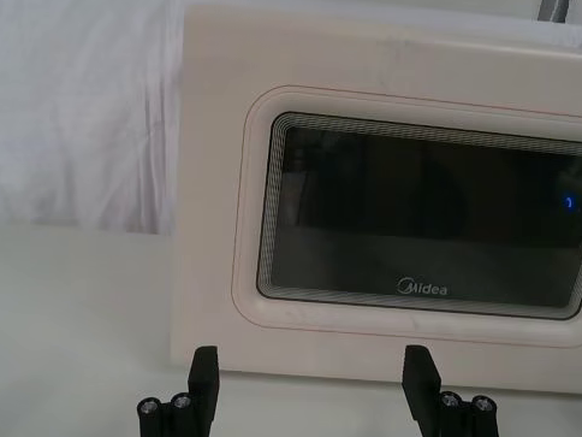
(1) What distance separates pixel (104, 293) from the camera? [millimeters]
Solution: 457
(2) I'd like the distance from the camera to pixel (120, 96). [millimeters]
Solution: 610
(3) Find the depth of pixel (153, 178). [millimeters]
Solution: 649
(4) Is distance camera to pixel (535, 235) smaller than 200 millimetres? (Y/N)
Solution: N.
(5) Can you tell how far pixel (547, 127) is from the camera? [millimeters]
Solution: 287
